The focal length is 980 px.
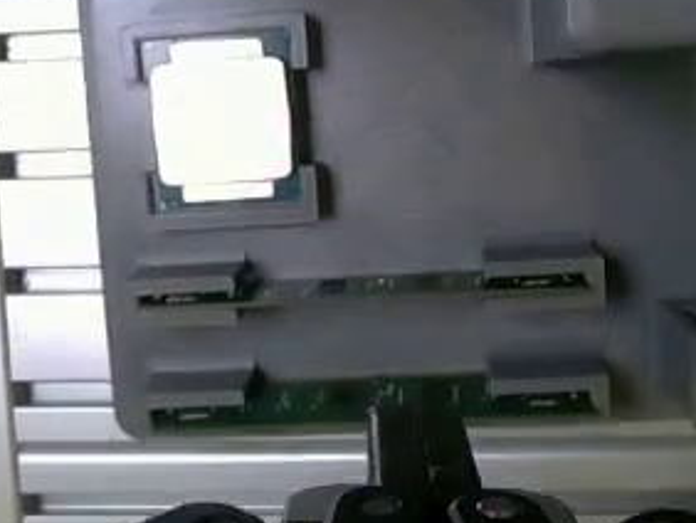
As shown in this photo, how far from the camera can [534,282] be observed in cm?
29.2

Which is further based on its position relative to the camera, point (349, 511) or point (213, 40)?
point (213, 40)

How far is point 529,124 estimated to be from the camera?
0.30 m

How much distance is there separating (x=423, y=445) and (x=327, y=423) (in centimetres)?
16.6

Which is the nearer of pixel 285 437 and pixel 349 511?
pixel 349 511

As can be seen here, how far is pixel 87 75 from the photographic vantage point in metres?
0.31

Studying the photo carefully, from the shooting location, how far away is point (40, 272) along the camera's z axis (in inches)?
13.19

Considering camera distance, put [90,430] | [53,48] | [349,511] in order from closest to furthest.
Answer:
[349,511] → [53,48] → [90,430]

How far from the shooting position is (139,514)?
34.8 centimetres

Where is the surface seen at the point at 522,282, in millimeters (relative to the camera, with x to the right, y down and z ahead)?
(52, 6, 292)

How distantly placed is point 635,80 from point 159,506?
0.22 m

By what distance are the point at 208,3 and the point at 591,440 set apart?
19.1 cm

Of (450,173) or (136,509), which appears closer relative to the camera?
(450,173)

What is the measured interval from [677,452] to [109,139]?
21.4cm

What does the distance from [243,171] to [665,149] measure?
131 mm

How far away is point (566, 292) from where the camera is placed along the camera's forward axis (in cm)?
28.9

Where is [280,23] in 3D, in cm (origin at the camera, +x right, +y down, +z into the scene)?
(-2.1, -7.3, 29.3)

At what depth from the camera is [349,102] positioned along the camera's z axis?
30.7 cm

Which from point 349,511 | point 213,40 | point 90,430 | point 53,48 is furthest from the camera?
point 90,430

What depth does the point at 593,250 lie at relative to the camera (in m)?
0.30

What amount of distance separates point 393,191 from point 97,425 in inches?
5.19

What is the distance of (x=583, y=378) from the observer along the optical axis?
29.6cm

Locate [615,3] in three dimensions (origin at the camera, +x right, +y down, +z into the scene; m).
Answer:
(0.045, -0.044, 0.161)
